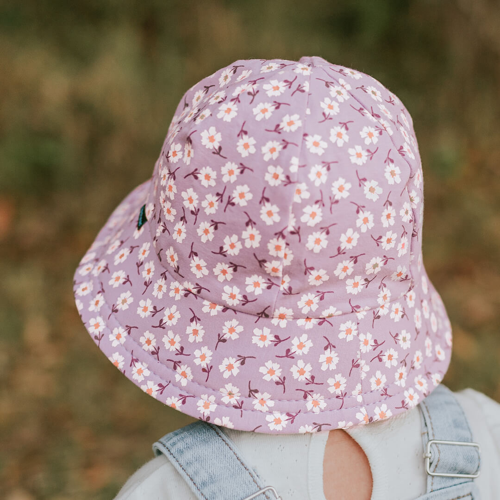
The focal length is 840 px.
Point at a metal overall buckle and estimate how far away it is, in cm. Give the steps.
Position in the image: (444, 474)
Edge pixels: (423, 456), (479, 469)
Size in pixels = √((479 − 423)² + (469 − 456)²) = 57 px
Physical size ≈ 3.6 cm
Distance = focal length × physical size ÷ size in pixels = 840 × 3.6 ÷ 57 = 53.1 cm
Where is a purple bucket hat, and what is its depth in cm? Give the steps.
Position in the image: (275, 258)
Edge pixels: (239, 429), (317, 57)
Size in pixels = √((317 − 239)² + (429 − 57)²) = 380 px
Physical size ≈ 22.7 cm
Distance = focal length × physical size ÷ size in pixels = 840 × 22.7 ÷ 380 = 50.2 cm
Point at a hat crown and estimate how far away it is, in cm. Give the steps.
Position in the image: (290, 191)
Edge pixels: (158, 161), (420, 223)
Size in pixels = √((420 − 158)² + (223 − 161)²) = 269 px
Physical size ≈ 15.7 cm
Distance = focal length × physical size ÷ size in pixels = 840 × 15.7 ÷ 269 = 49.0 cm
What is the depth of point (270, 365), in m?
0.500
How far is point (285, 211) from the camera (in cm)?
47.3
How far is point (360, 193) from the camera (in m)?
0.481
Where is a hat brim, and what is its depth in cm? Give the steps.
Position in the image: (248, 375)
Edge pixels: (77, 300), (431, 390)
Size in pixels = √((431 − 77)² + (390 − 300)²) = 365 px
Physical size ≈ 22.2 cm
Distance = focal length × physical size ÷ size in pixels = 840 × 22.2 ÷ 365 = 51.1 cm
